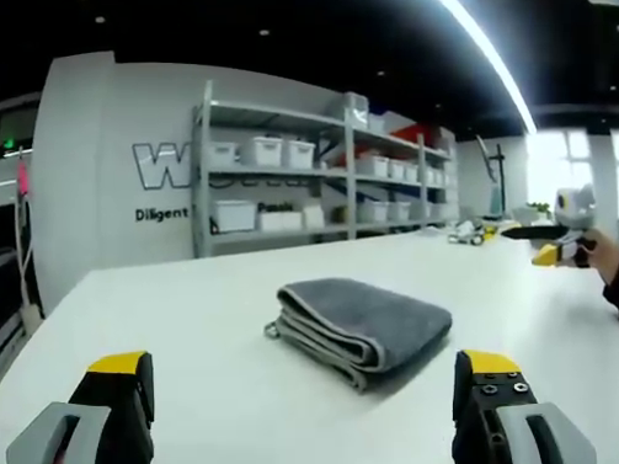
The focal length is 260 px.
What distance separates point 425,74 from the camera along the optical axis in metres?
3.110

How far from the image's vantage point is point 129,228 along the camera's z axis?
2.040 m

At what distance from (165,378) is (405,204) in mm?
3794

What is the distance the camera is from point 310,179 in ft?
10.460

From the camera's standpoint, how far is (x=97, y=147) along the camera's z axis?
177.9cm

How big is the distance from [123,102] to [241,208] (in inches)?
67.20

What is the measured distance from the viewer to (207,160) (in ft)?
6.172

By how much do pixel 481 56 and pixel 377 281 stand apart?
364.5 cm

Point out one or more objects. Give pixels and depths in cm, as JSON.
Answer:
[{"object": "grey towel", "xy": [361, 330], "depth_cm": 25.5}, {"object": "white table", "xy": [234, 438], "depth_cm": 15.2}]

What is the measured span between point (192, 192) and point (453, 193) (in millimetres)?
4907

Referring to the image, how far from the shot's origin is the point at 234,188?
103.93 inches

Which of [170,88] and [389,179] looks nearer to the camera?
[170,88]

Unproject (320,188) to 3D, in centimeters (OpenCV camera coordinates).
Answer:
(14.0, -54.0, 324.6)

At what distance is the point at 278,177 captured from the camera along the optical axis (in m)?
2.897

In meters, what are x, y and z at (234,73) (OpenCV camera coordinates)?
(-0.859, -1.875, 2.566)

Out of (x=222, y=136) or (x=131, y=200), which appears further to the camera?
(x=222, y=136)

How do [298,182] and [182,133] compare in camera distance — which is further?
[298,182]

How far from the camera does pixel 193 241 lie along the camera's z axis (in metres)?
2.439
